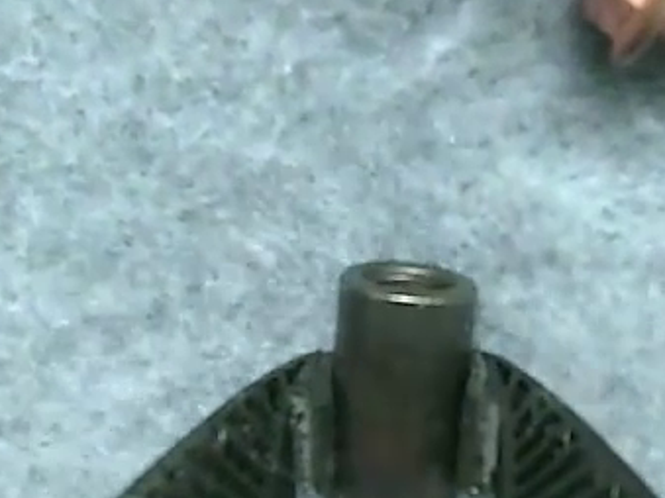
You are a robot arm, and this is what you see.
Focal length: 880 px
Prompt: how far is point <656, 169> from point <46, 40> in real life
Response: 84 millimeters

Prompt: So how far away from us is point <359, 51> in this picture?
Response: 114 millimeters

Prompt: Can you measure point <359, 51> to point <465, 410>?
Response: 48 millimeters

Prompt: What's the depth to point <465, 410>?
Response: 112 millimeters

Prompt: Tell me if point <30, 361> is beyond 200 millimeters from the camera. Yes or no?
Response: No

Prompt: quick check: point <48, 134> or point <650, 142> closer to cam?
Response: Point <650, 142>

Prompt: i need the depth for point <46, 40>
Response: 126 millimeters

